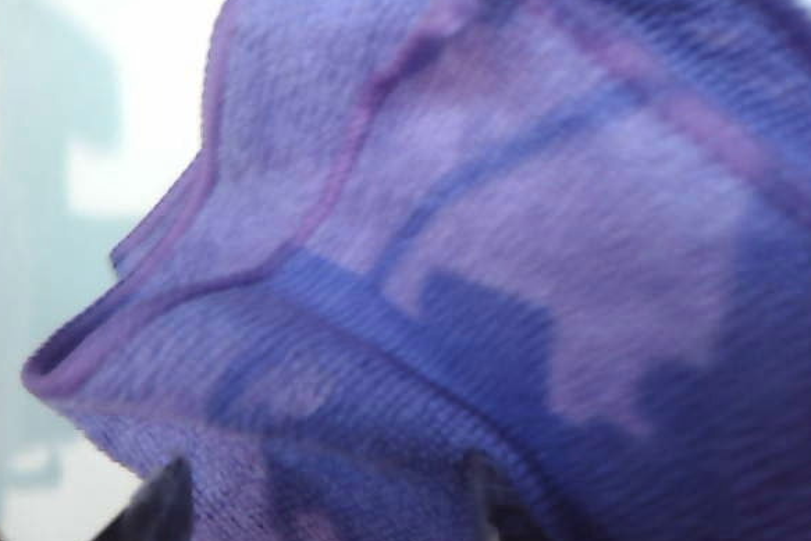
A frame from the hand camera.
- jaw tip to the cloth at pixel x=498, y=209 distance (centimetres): 5
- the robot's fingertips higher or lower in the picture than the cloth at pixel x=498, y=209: lower
